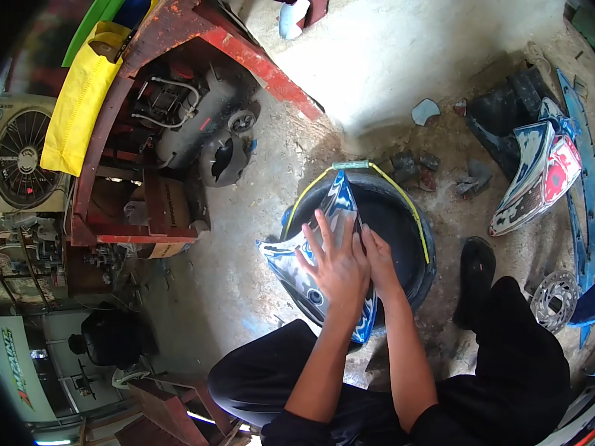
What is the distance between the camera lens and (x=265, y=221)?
2.860 feet

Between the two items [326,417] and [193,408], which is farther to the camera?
[193,408]

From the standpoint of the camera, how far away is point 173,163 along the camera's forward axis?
88.5 cm

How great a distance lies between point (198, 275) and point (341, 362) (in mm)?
982

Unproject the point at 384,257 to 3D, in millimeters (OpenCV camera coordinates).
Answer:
(151, 60, 378)

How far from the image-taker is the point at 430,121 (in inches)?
21.66

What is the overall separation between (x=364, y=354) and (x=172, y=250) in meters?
0.927

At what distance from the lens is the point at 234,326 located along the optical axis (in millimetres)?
967

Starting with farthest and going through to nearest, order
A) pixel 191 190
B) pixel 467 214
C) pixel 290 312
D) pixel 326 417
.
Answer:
pixel 191 190, pixel 290 312, pixel 467 214, pixel 326 417

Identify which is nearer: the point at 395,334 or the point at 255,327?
the point at 395,334

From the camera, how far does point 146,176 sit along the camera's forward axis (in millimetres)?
854

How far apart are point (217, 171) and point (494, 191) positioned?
42.10 inches

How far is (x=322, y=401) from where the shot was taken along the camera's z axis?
0.266 meters

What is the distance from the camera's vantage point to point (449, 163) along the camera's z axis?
0.534 meters

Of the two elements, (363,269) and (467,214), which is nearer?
(363,269)

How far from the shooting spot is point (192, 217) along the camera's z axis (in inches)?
42.02

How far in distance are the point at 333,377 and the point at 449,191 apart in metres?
0.563

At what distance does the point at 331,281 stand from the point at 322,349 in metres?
0.112

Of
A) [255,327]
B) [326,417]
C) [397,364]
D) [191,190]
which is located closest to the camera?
[326,417]

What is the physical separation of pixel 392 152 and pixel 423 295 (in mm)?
443

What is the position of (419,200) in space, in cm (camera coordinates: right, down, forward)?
(35.1, -6.8, 59.5)

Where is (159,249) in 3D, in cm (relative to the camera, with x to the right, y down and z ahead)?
(-61.9, 11.4, 88.4)

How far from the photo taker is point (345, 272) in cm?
34.7
